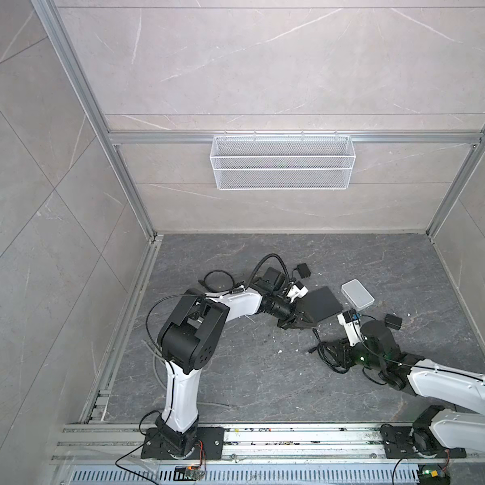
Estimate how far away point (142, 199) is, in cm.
114.9
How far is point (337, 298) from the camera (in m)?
1.029
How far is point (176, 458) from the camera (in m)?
0.720
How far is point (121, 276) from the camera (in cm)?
104.8
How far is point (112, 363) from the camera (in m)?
0.903
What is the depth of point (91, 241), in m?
0.887
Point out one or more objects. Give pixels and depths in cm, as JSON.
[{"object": "black power adapter with cord", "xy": [304, 270], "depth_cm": 109.8}, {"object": "white rectangular box", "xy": [360, 297], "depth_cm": 101.1}, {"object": "white wire mesh basket", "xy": [326, 165], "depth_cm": 90.9}, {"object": "small black coiled cable", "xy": [203, 282], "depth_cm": 106.2}]
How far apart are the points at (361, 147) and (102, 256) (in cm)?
91.6
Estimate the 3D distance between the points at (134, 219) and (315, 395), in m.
0.925
